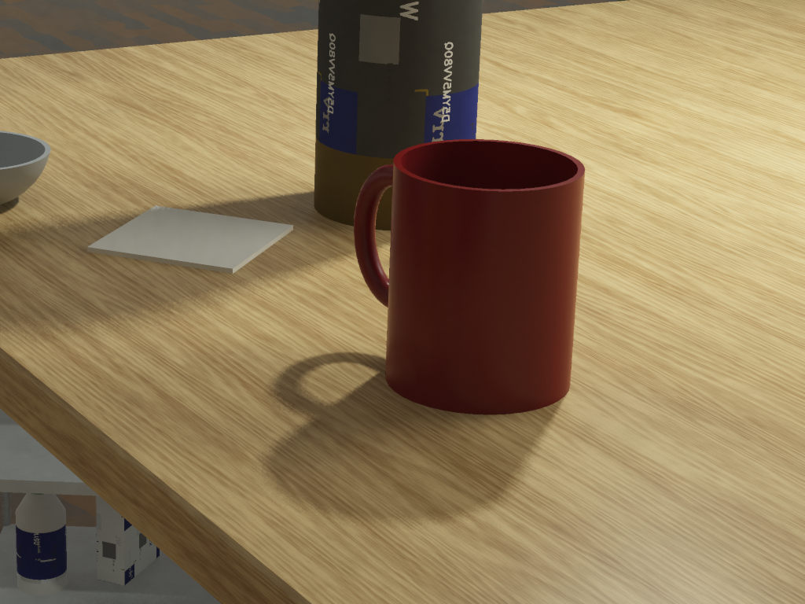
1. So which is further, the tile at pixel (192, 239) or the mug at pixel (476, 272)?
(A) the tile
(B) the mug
A
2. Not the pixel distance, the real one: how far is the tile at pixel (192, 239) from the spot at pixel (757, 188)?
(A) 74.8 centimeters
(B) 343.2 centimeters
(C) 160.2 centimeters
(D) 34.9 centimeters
D
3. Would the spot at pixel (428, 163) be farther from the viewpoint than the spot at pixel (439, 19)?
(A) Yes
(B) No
B
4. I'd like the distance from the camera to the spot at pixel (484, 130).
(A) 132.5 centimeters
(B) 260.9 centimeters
A
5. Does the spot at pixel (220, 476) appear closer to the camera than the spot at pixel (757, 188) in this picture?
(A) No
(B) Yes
B
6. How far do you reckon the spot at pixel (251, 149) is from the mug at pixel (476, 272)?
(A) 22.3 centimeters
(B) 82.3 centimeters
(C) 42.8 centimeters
C
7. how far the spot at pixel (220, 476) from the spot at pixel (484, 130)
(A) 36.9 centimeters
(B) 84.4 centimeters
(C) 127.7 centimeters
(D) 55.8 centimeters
D
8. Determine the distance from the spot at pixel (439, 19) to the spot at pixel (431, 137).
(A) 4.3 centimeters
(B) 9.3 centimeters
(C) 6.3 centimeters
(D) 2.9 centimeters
C
